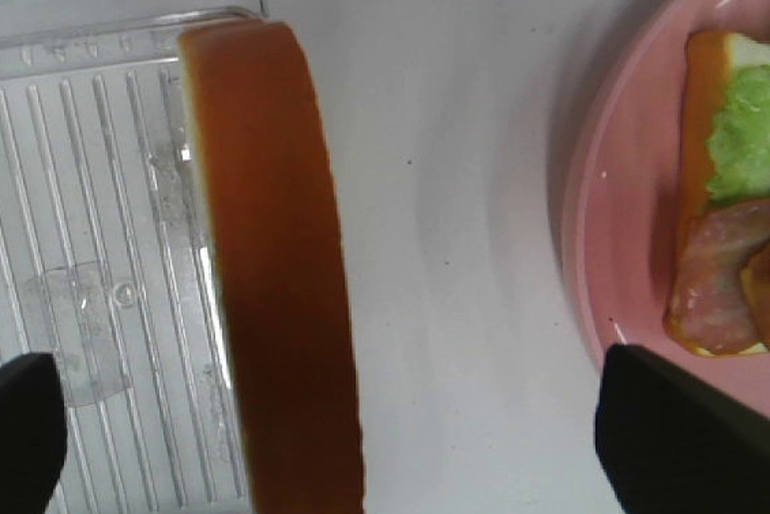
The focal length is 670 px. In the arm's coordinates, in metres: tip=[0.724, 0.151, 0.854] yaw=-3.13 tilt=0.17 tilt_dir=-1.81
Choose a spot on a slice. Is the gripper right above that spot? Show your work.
Slice: pixel (286, 331)
Going straight down, the gripper lands at: (330, 396)
Gap right in the picture: about -0.008 m
Gap up in the picture: about 0.016 m
Picture right, in the arm's axes = (cos(yaw), sin(yaw)) = (cos(-3.13), sin(-3.13)) = (-1.000, -0.012)
Picture up, in the arm's axes = (-sin(yaw), cos(yaw)) = (0.012, -1.000)
Move = gap right * picture right + gap up * picture up = -0.008 * (-1.000, -0.012) + 0.016 * (0.012, -1.000) = (0.008, -0.016) m
Target = tip + move = (0.724, 0.151) + (0.008, -0.016) = (0.732, 0.135) m
Distance to move = sqrt(0.008^2 + (-0.016)^2) = 0.018 m
Lined up (within 0.02 m)? 0.018 < 0.02, so yes
